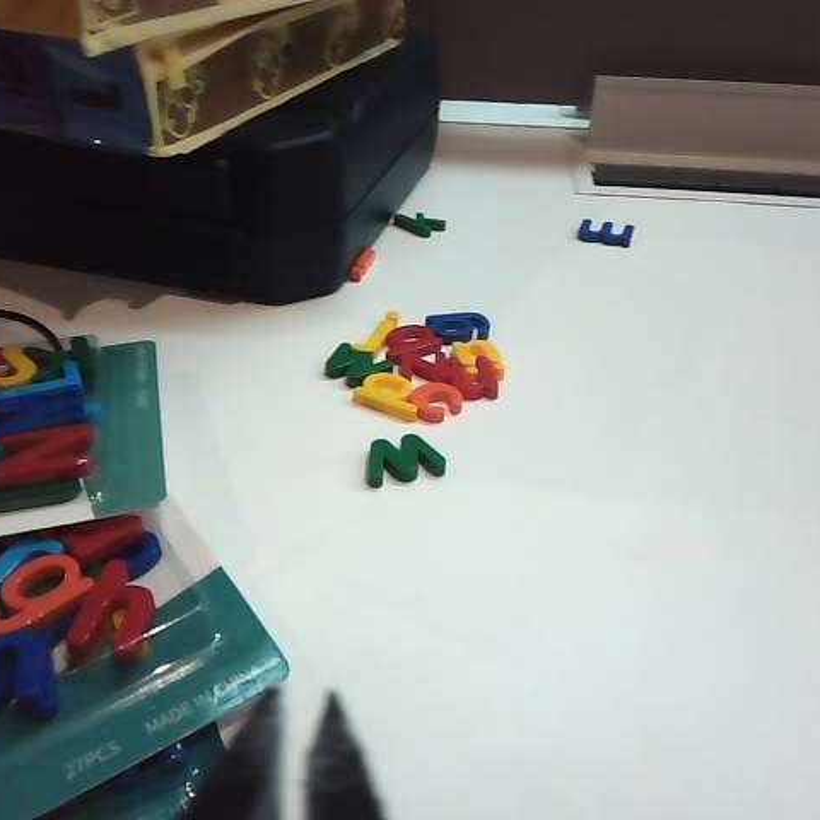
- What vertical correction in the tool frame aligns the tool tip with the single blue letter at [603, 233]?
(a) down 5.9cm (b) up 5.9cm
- a
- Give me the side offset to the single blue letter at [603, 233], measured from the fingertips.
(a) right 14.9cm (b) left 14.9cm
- a
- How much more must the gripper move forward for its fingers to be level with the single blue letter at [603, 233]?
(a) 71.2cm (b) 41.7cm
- b
